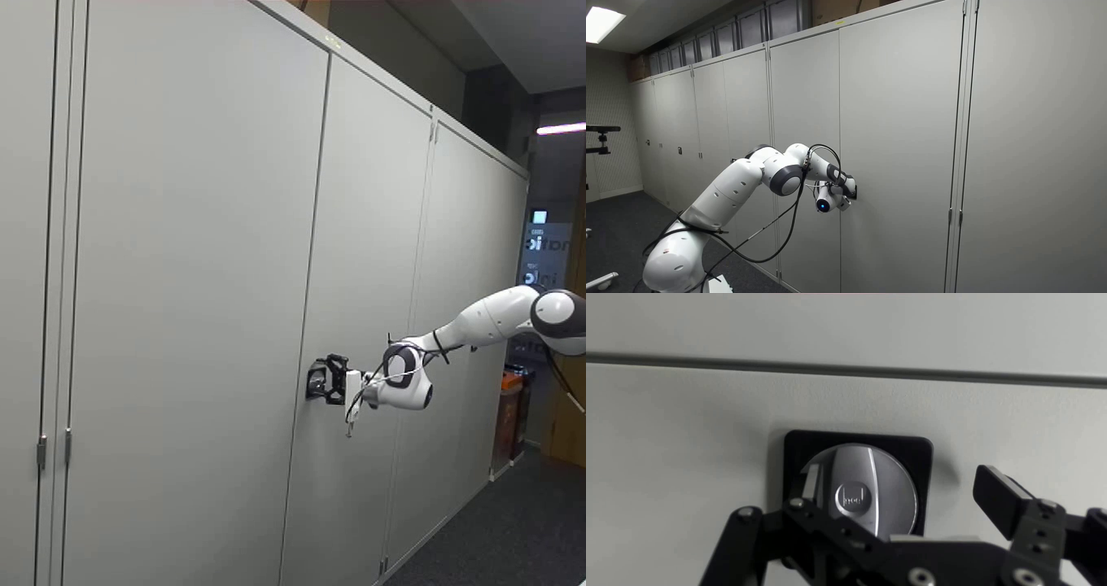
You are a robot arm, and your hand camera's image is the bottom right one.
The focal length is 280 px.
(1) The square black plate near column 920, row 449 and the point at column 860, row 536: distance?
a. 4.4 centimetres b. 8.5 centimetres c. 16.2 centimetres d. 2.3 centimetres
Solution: b. 8.5 centimetres
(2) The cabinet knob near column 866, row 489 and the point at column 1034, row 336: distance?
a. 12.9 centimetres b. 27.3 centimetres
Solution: a. 12.9 centimetres
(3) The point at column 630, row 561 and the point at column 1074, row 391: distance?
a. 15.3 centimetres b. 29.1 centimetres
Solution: b. 29.1 centimetres
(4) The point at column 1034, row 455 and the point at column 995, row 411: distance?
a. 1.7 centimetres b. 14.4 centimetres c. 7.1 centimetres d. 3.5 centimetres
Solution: d. 3.5 centimetres
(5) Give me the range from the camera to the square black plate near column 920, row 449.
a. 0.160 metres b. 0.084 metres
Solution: a. 0.160 metres
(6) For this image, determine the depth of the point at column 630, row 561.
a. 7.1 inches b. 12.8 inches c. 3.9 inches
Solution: a. 7.1 inches
